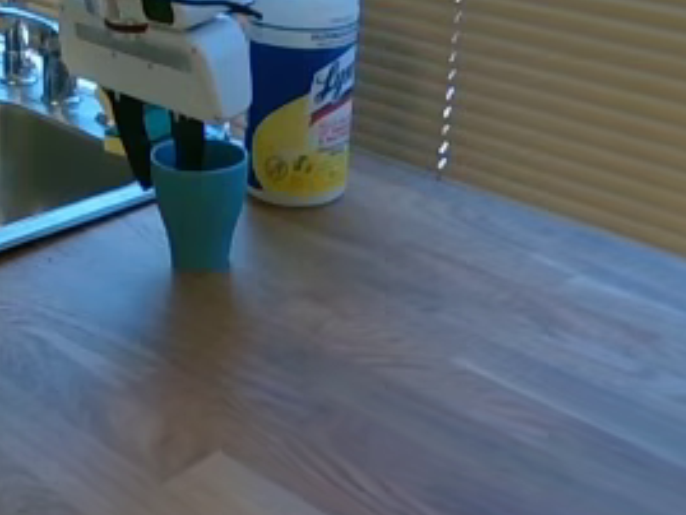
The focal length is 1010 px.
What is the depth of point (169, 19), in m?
0.73
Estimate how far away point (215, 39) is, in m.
0.74
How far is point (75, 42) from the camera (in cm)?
85.4
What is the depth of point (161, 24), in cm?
73.8
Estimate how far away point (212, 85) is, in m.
0.75
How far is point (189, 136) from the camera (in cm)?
81.9
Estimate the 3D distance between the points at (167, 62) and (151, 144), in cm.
12.0
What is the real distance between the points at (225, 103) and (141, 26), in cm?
9.1
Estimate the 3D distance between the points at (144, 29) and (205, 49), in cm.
6.9
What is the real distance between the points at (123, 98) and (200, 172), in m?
0.09
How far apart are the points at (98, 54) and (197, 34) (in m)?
0.14
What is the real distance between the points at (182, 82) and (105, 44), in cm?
9.1
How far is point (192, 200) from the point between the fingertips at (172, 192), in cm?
3.5
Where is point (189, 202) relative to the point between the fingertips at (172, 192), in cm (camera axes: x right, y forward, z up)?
1.7, -2.8, -1.3
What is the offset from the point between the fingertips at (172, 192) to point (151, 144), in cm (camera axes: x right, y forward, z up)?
-1.8, -0.3, 4.2
